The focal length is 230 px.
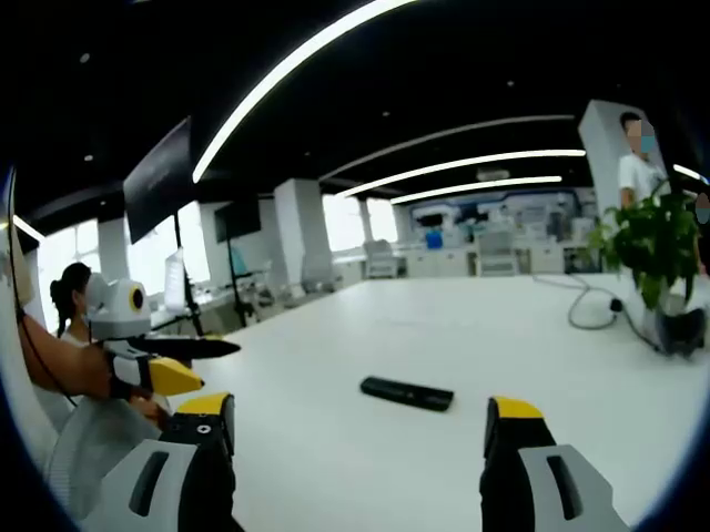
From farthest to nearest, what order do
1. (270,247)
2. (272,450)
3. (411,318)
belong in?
(270,247) → (411,318) → (272,450)

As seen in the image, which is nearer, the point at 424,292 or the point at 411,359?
the point at 411,359

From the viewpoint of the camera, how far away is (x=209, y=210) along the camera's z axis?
3325mm

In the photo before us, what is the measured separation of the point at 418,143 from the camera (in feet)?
11.50

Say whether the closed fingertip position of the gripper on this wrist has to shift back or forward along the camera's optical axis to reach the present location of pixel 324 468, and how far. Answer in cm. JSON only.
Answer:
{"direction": "forward", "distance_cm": 7.6}

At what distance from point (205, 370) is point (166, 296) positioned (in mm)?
501

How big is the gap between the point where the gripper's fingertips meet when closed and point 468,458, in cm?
17.8

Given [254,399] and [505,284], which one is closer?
[254,399]

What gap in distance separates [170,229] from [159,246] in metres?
0.32

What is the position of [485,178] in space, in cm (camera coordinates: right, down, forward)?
(249.2, -205.8, 374.5)

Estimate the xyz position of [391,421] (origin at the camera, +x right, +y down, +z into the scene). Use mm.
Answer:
(45, 183, 273)

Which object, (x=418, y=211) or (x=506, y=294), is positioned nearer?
(x=506, y=294)

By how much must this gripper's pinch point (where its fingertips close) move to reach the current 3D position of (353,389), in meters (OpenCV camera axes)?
(-0.018, 0.119, 0.235)

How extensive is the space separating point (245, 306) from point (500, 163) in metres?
4.87

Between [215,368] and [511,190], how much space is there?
16.169 feet

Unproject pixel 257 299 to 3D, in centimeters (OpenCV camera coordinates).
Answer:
(-103.2, 16.0, 228.6)

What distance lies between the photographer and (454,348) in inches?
17.03

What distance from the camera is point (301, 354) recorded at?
53.0 cm

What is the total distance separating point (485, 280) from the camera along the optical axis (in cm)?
91.7

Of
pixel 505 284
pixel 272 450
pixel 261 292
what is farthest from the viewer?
pixel 261 292

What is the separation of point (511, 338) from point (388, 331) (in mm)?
303

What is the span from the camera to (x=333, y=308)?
90.4 centimetres

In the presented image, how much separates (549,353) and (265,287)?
248.5 cm

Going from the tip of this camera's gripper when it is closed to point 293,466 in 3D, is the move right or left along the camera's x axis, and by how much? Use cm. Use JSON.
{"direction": "left", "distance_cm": 8.6}

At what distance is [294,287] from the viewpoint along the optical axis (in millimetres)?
2774

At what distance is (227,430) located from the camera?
0.243 feet

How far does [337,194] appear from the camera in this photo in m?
4.85
